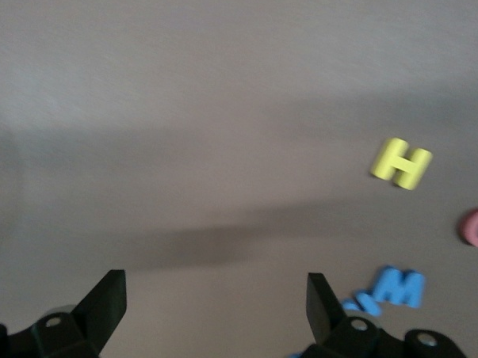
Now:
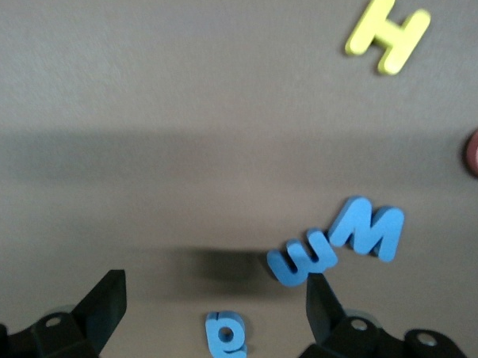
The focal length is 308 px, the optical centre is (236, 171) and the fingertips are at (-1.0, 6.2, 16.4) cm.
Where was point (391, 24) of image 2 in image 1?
[403, 157]
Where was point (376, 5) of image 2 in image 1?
[393, 150]
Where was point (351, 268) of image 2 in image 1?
[391, 315]
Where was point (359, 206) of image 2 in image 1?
[391, 274]
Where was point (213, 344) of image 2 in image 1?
out of view
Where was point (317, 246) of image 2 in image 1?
[364, 302]
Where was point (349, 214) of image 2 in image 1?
[384, 279]
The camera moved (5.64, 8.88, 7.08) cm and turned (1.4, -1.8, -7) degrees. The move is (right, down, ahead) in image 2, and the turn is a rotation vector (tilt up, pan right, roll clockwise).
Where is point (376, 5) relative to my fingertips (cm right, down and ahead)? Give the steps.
Same point in image 1: (393, 150)
Lens distortion: small
With the camera's turn undone = (393, 150) rotated by (-1.4, 1.8, 7) degrees = (406, 177)
Disparity in y = 177 - 5 = 172 px
Pixels from centre = 177 - 171 = 6 px
Depth = (focal length * move down - pixels from centre * move ahead) / disparity = (308 * 8.88 - 6 * 7.08) / 172 = (2735.04 - 42.48) / 172 = 2692.56 / 172 = 15.7 cm
Right of the camera = (x - centre x) * depth / focal length = (376 - 236) * 15.7 / 308 = 7.1 cm
Down from the camera = (y - centre y) * depth / focal length = (5 - 171) * 15.7 / 308 = -8.5 cm
From the fingertips = (right, down, depth) - fingertips = (7.1, -8.5, 15.7) - (-1.0, 6.2, 16.4) = (8.1, -14.7, -0.7) cm
Between the fingers? no
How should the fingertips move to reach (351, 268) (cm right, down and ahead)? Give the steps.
Same point in image 1: (391, 315)
Lens distortion: small
With the camera's turn undone = (391, 315) rotated by (-1.4, 1.8, 7) degrees = (386, 346)
Disparity in y = 346 - 268 = 78 px
Pixels from centre = 346 - 171 = 175 px
Depth = (focal length * move down - pixels from centre * move ahead) / disparity = (308 * 8.88 - 175 * 7.08) / 78 = (2735.04 - 1239) / 78 = 1496.04 / 78 = 19.2 cm
Right of the camera = (x - centre x) * depth / focal length = (351 - 236) * 19.2 / 308 = 7.2 cm
Down from the camera = (y - centre y) * depth / focal length = (268 - 171) * 19.2 / 308 = 6.0 cm
From the fingertips = (right, down, depth) - fingertips = (7.2, 6.0, 19.2) - (-1.0, 6.2, 16.4) = (8.2, -0.2, 2.8) cm
Between the fingers? no
